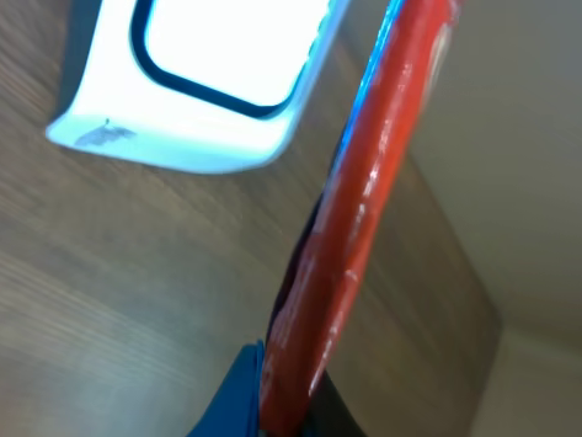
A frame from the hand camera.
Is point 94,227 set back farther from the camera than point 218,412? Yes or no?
Yes
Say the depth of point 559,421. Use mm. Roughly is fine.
562 millimeters
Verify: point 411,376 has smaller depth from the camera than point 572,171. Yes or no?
No
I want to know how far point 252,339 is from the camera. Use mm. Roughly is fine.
260 millimeters
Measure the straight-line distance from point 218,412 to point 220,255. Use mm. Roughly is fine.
173 millimeters
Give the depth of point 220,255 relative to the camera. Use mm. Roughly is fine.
233 millimeters
